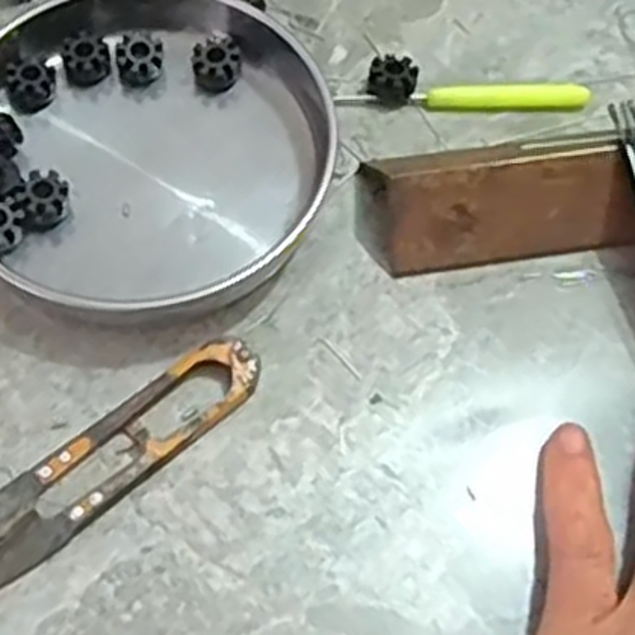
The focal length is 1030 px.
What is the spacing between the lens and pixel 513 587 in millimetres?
332

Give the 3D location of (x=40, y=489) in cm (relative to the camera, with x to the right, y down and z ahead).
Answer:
(-8.7, 5.3, 32.4)

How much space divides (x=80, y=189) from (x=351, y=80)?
0.387 feet

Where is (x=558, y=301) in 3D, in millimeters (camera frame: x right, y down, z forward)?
(83, -7, 377)

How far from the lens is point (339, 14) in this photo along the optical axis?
430 millimetres

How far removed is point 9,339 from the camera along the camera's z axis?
1.145 ft

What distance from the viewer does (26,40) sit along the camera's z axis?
0.42m

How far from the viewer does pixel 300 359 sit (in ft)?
1.17

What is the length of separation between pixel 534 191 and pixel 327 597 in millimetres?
155

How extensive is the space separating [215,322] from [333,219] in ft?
0.20

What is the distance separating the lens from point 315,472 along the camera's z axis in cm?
33.9

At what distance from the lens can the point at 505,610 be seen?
32.8 centimetres

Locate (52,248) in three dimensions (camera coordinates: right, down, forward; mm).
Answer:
(-98, -25, 374)

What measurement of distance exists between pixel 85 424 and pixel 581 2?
0.910 feet

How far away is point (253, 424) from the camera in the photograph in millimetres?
343

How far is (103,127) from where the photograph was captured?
40.2 centimetres

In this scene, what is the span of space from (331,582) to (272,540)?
0.83 inches
